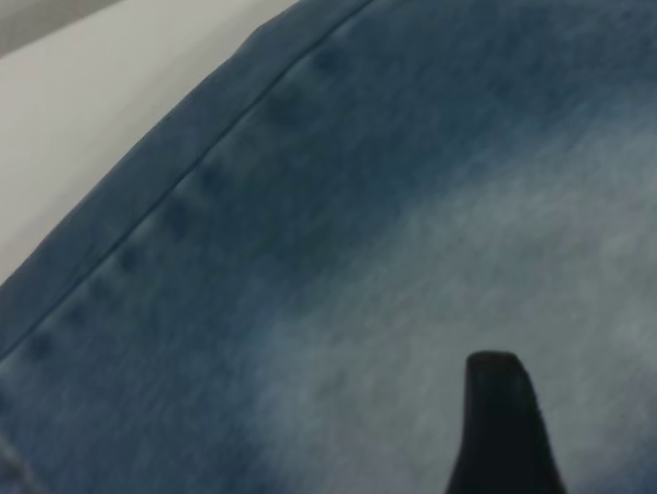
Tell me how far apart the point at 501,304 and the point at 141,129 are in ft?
0.45

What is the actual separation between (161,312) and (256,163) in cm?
5.8

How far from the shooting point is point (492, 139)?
0.28 meters

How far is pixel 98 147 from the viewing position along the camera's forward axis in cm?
29.8

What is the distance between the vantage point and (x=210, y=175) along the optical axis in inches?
11.12

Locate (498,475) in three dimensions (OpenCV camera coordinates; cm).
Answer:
(1.8, 2.4, 9.2)

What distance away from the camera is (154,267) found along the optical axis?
11.14 inches

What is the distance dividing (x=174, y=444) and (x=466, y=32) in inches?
6.45

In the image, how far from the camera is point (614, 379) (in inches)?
10.30

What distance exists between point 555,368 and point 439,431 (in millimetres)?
42

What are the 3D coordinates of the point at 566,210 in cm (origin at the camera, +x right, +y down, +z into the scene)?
(7.7, -1.2, 27.3)

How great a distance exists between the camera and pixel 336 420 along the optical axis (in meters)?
0.28

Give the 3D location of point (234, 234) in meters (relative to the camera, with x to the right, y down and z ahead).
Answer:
(-0.031, -0.004, 0.279)

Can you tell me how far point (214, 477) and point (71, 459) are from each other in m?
0.05

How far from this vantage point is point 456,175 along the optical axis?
277 millimetres

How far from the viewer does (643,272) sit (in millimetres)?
266

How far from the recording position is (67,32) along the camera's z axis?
0.31 m

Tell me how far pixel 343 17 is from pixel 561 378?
13.9cm
